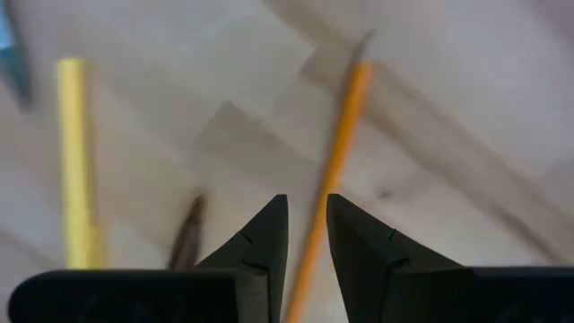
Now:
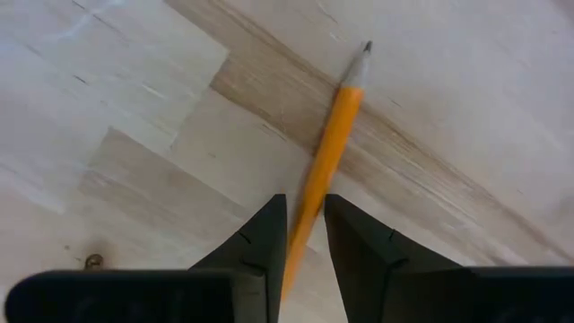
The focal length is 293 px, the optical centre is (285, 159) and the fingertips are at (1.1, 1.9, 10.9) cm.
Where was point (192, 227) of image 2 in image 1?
[271, 179]
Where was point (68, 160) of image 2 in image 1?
[192, 122]
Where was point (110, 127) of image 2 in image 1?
[227, 102]
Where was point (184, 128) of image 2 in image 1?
[277, 102]
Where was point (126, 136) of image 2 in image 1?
[236, 109]
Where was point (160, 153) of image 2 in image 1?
[258, 121]
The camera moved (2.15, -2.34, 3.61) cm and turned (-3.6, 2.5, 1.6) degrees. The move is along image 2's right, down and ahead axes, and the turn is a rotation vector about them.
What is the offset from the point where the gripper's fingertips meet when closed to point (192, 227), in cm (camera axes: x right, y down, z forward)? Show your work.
In image 1: (271, 179)
Lens distortion: small
With the camera's turn undone = (271, 179) rotated by (3.6, -2.5, -1.6) degrees = (259, 161)
Disparity in x = 259 - 192 = 67 px
Pixels from centre = 259 - 285 = -26 px
Depth = (focal length * move right - pixels from centre * move ahead) / disparity = (293 * 2.15 - (-26) * 3.61) / 67 = (629.95 - (-93.86)) / 67 = 723.81 / 67 = 10.8 cm
Right of the camera = (x - centre x) * depth / focal length = (192 - 285) * 10.8 / 293 = -3.4 cm
Down from the camera = (y - centre y) * depth / focal length = (227 - 159) * 10.8 / 293 = 2.5 cm
From the fingertips = (right, down, depth) - fingertips = (-3.4, 2.5, 10.8) - (1.1, 1.9, 10.9) = (-4.5, 0.6, -0.1) cm
Between the fingers? maybe
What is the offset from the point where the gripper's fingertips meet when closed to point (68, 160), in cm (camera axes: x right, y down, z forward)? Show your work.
In image 1: (192, 122)
Lens distortion: small
With the camera's turn undone = (192, 122) rotated by (3.6, -2.5, -1.6) degrees = (175, 105)
Disparity in x = 175 - 68 = 107 px
Pixels from centre = 175 - 285 = -110 px
Depth = (focal length * move right - pixels from centre * move ahead) / disparity = (293 * 2.15 - (-110) * 3.61) / 107 = (629.95 - (-397.1)) / 107 = 1027.05 / 107 = 9.6 cm
Right of the camera = (x - centre x) * depth / focal length = (68 - 285) * 9.6 / 293 = -7.1 cm
Down from the camera = (y - centre y) * depth / focal length = (160 - 159) * 9.6 / 293 = 0.0 cm
From the fingertips = (right, down, depth) - fingertips = (-7.1, 0.0, 9.6) - (1.1, 1.9, 10.9) = (-8.2, -1.9, -1.3) cm
Between the fingers? no
